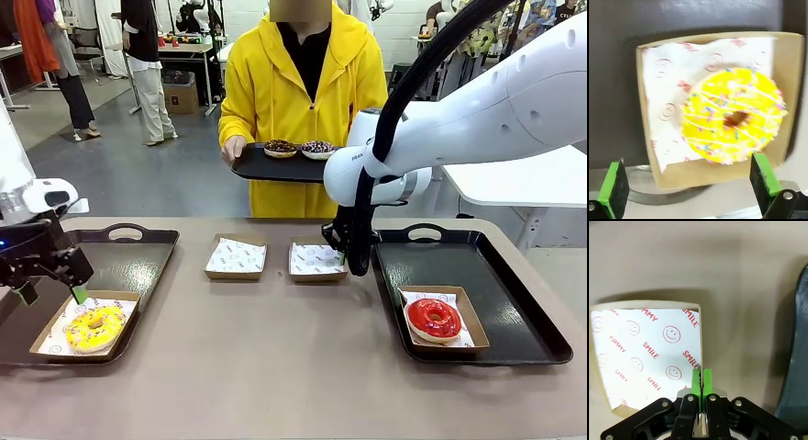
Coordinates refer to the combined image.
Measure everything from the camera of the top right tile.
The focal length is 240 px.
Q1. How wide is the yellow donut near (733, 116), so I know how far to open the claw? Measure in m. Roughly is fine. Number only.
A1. 0.09

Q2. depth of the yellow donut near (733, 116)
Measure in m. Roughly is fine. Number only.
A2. 0.20

